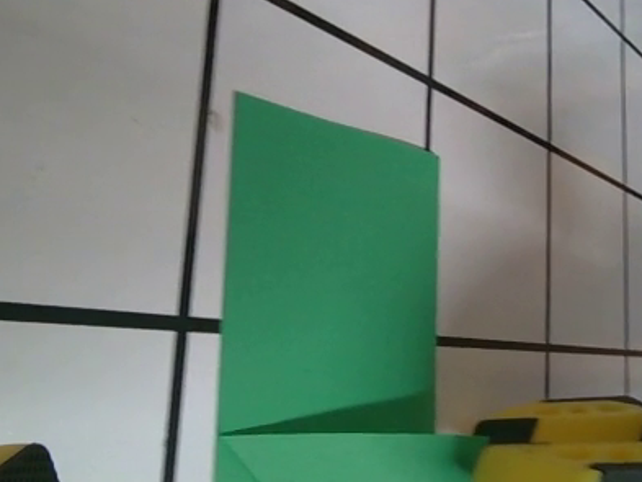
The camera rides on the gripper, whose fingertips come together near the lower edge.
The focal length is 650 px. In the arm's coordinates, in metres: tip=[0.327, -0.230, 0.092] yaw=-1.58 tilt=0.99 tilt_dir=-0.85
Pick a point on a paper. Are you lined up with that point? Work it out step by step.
Paper: at (330, 270)
Where the gripper would land, going straight down: (97, 421)
Gap right in the image ≈ 0.074 m
Gap up in the image ≈ 0.040 m
Image right, in the arm's axes = (cos(yaw), sin(yaw)) = (cos(-1.58), sin(-1.58)) = (-0.009, -1.000)
Image up, in the arm's axes = (-sin(yaw), cos(yaw)) = (1.000, -0.009)
Move = gap right × image right + gap up × image up = 0.074 × (-0.009, -1.000) + 0.040 × (1.000, -0.009) = (0.039, -0.074) m
New position = tip + move = (0.327, -0.230) + (0.039, -0.074) = (0.366, -0.304) m
Distance to move = √(0.039² + (-0.074)²) = 0.084 m
Lined up (within 0.02 m)? 0.084 ≥ 0.02, so no
